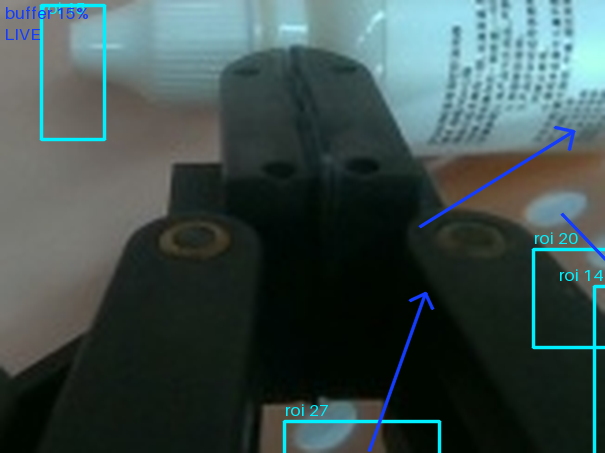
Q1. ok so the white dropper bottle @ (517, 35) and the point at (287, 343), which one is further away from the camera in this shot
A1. the white dropper bottle @ (517, 35)

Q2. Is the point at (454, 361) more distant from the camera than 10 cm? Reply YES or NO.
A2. NO

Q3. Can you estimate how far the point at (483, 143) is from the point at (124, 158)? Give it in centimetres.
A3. 6 cm

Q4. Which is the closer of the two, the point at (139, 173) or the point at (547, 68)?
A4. the point at (547, 68)

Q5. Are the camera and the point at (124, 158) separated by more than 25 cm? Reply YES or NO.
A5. NO

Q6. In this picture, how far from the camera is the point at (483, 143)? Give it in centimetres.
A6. 11 cm

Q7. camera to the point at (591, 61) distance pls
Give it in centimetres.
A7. 11 cm

